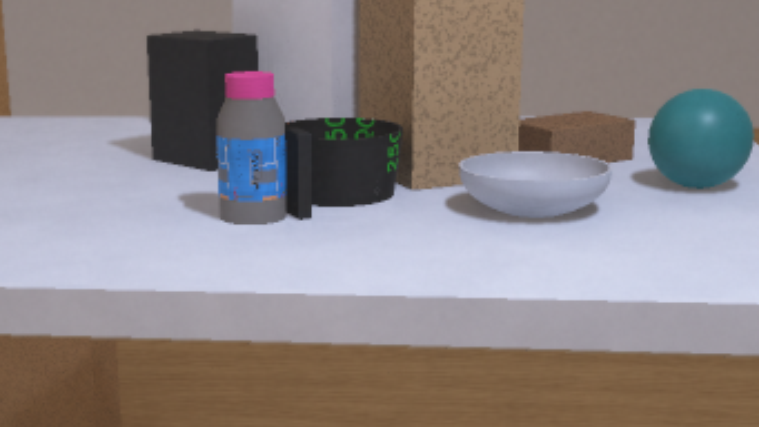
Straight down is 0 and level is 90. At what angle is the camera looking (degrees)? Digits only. 76
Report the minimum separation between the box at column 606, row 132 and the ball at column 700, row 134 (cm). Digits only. 6.0
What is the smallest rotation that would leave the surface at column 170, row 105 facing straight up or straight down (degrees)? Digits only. 90
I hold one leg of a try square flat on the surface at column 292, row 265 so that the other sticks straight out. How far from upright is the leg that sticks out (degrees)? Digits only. 0
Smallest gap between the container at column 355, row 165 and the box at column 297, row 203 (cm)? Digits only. 1.2
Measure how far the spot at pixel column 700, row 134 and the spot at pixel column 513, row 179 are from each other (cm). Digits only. 12.1
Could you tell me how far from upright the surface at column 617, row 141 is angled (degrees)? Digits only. 0
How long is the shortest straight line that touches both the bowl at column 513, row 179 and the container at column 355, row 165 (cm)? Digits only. 4.4
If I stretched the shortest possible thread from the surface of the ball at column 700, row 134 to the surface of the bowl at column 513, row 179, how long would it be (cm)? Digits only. 5.5
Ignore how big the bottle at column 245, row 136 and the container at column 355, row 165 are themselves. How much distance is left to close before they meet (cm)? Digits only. 1.8
